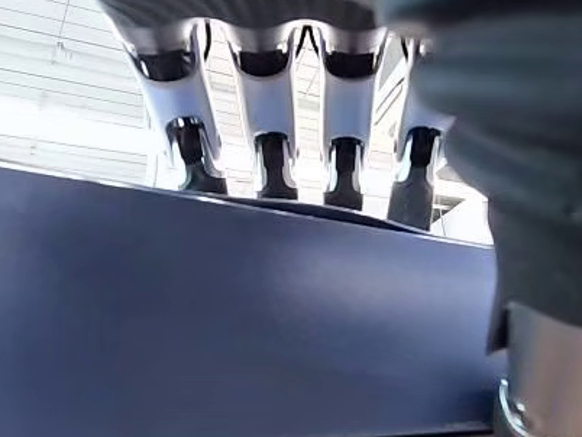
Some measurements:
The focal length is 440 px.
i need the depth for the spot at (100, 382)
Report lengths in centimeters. approx. 7 centimeters
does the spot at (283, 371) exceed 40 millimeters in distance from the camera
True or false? true
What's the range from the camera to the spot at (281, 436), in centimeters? approx. 8 centimeters
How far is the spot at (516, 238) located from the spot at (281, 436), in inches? approx. 2 inches
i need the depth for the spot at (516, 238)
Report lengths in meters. approx. 0.06 meters
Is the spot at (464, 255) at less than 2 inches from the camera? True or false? false
